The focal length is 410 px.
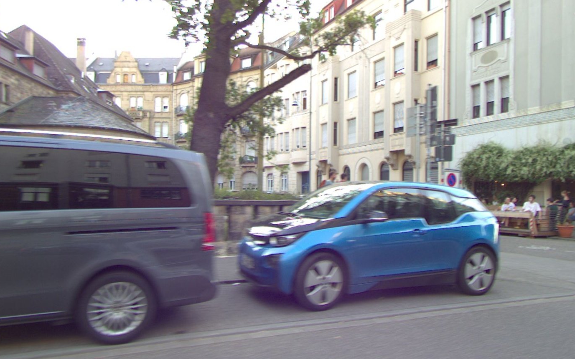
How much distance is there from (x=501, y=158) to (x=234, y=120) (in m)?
13.2

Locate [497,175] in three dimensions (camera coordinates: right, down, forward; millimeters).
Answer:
(9958, -194, 20417)

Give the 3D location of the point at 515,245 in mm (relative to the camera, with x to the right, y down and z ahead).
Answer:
(6295, 1762, 11903)

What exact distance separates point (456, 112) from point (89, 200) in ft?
78.7

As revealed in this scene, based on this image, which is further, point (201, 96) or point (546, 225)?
point (546, 225)

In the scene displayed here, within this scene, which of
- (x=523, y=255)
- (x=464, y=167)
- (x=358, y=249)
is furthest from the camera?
(x=464, y=167)

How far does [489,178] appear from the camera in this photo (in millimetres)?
21357

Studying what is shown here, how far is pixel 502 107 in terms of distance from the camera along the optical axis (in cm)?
2214

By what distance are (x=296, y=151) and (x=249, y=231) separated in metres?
35.4

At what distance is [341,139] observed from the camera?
34.8 m

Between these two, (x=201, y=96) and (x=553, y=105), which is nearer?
(x=201, y=96)

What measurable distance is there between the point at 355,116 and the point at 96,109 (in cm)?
1920

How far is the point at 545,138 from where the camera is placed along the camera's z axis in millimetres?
19498

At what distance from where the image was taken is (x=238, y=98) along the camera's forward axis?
1384cm

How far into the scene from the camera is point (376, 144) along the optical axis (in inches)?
1208

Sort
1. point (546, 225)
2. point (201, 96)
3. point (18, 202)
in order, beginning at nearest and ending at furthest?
point (18, 202) < point (201, 96) < point (546, 225)

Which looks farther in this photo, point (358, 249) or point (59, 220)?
point (358, 249)

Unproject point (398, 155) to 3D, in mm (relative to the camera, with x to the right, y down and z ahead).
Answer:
(7439, -1579, 28549)

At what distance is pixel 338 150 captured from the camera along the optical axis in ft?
115

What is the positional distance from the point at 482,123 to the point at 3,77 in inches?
1167

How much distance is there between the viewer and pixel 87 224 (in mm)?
3541

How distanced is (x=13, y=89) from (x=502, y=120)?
30444 millimetres

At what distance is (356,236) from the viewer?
5252 millimetres
